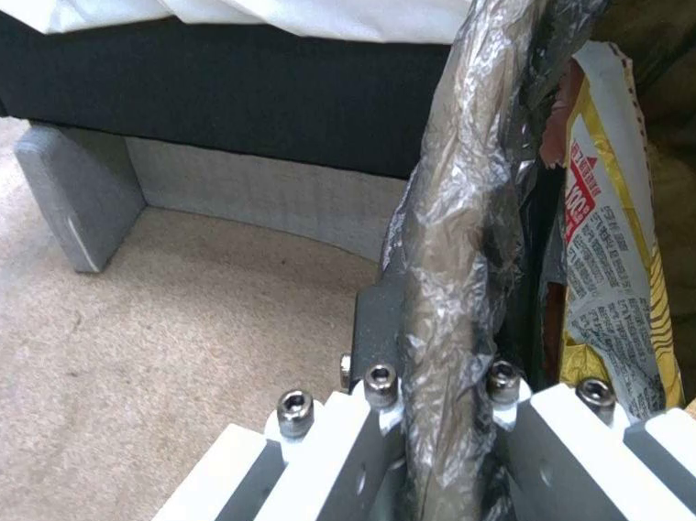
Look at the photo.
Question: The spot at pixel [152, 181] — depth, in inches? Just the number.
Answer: 26.5

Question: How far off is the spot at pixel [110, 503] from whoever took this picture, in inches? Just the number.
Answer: 18.3

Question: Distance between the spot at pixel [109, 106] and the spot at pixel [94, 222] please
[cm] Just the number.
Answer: 14.0

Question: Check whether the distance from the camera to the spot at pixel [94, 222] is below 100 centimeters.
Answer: Yep

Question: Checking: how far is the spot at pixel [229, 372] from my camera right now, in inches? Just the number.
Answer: 21.2

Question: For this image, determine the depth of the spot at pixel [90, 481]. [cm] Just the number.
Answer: 47.7

